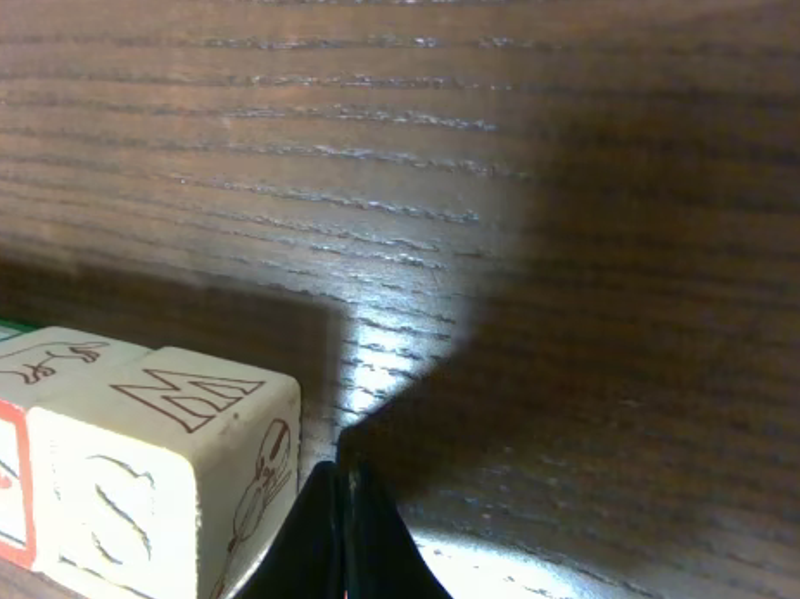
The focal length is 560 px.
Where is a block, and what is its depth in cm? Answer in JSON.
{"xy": [165, 444], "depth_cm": 7.4}
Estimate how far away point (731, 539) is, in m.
0.075
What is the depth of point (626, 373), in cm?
7.6
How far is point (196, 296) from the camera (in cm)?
10.2
